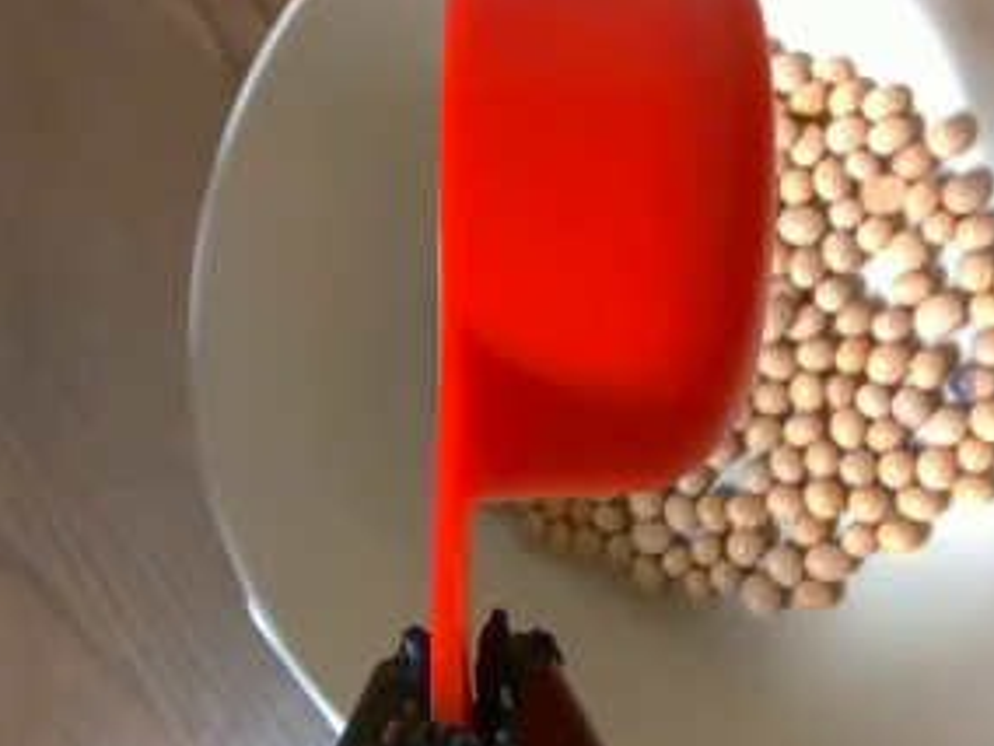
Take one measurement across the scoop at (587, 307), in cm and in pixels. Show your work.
True size: about 2.7 cm
Endpoints: (440, 305), (762, 311)
Size in pixels = sqrt((762 - 440)^2 + (311 - 305)^2) = 322 px
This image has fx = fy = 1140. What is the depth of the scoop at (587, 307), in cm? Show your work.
Depth = focal length * true size / size in pixels = 1140 * 2.7 / 322 = 9.6 cm
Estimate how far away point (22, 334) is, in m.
0.414
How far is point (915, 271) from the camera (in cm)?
20.4
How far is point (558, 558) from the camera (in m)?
0.237
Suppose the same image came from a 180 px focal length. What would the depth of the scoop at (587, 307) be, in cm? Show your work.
Depth = focal length * true size / size in pixels = 180 * 2.7 / 322 = 1.5 cm
